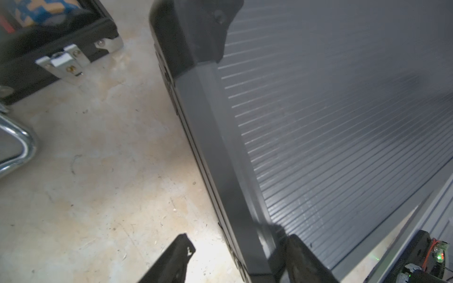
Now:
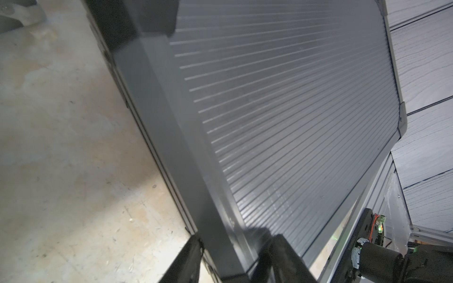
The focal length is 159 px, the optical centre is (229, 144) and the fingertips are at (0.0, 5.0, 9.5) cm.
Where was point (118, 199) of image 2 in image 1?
[166, 191]
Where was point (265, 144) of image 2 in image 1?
[299, 155]
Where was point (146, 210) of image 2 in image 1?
[186, 203]
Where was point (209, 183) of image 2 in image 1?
[244, 187]
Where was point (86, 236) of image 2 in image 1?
[142, 219]
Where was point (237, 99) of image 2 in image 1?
[274, 112]
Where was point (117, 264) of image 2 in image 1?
[162, 245]
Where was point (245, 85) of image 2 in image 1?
[282, 99]
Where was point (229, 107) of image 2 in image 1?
[266, 120]
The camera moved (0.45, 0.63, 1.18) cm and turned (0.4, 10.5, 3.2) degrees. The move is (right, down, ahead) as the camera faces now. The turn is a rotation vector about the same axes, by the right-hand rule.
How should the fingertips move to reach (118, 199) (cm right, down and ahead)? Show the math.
Same point in image 1: (166, 191)
Lens distortion: small
Corrected for the turn = (166, 191) rotated by (-0.4, -10.5, -3.2) degrees = (132, 201)
Parallax in x = 132 - 118 = 14 px
Pixels from centre = 132 - 229 = -97 px
Depth = (focal length * move right - pixels from centre * move ahead) / parallax = (159 * 0.45 - (-97) * 1.18) / 14 = (71.55 - (-114.46)) / 14 = 186.01 / 14 = 13.3 cm
Right of the camera ~ -9.3 cm
Down from the camera ~ 4.3 cm
Offset = (right, down, depth) - fingertips = (-9.3, 4.3, 13.3) - (0.0, 5.0, 9.5) = (-9.3, -0.7, 3.8) cm
Between the fingers? no
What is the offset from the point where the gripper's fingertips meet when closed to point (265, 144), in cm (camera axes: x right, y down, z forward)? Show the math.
Same point in image 1: (299, 155)
Lens distortion: small, but non-square pixels can throw off triangulation
Estimated depth ~ 8.7 cm
Right of the camera = (x - centre x) * depth / focal length = (265 - 229) * 8.7 / 159 = 2.0 cm
Down from the camera = (y - centre y) * depth / focal length = (144 - 144) * 8.7 / 159 = 0.0 cm
Offset = (right, down, depth) - fingertips = (2.0, 0.0, 8.7) - (0.0, 5.0, 9.5) = (2.0, -5.0, -0.8) cm
Between the fingers? no
